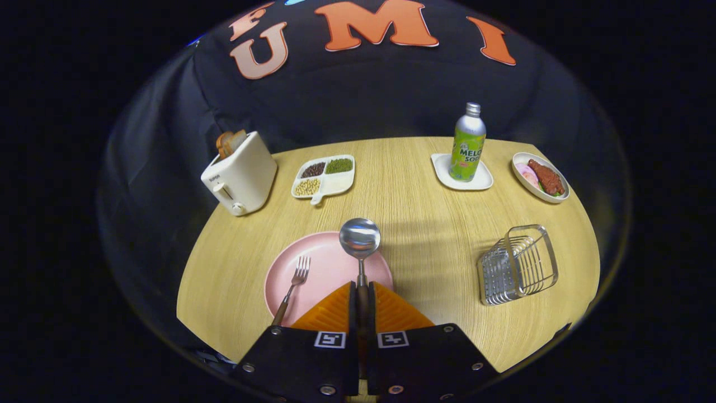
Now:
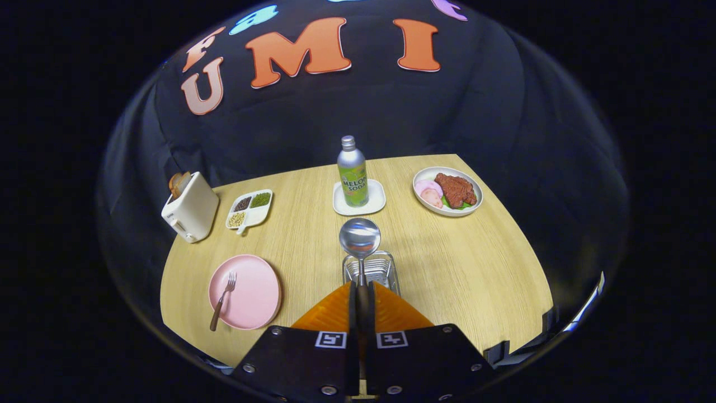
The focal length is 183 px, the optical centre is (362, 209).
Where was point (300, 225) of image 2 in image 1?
[400, 197]
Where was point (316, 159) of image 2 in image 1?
[396, 131]
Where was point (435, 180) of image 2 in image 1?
[529, 165]
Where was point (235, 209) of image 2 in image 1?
[303, 175]
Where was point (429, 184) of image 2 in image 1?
[525, 168]
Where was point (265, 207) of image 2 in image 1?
[348, 173]
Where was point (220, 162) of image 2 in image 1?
[275, 129]
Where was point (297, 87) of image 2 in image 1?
[381, 55]
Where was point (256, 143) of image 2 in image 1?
[326, 108]
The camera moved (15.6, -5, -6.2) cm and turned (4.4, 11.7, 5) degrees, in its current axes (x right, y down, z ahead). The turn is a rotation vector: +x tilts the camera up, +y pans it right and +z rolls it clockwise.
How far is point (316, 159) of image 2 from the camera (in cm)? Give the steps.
Match in image 1: (396, 131)
Lens distortion: too large to triangulate
Depth by eye ≈ 70.7 cm
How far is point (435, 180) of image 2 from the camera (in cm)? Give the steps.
Match in image 1: (529, 165)
Lens distortion: too large to triangulate
Depth by eye ≈ 47.7 cm
